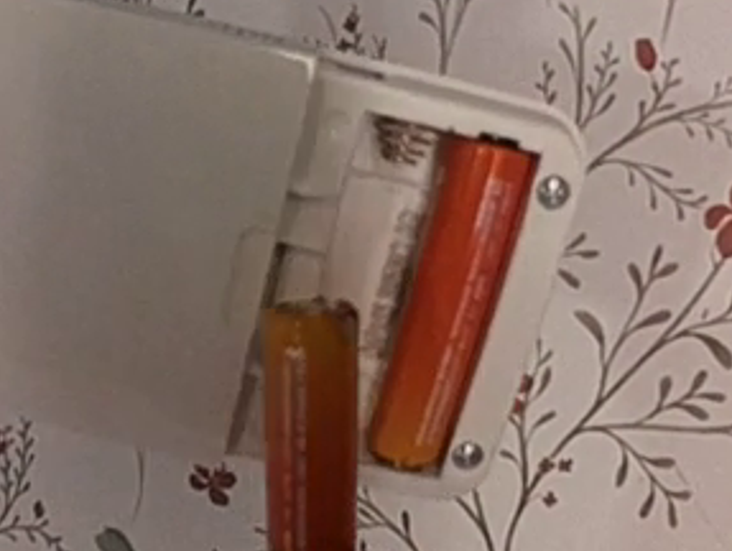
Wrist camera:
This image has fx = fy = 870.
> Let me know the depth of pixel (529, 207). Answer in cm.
10.2
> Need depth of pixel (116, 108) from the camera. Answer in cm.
9.4
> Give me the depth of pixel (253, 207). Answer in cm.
9.9
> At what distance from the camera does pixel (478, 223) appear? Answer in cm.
10.1
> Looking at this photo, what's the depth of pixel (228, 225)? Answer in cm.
9.9
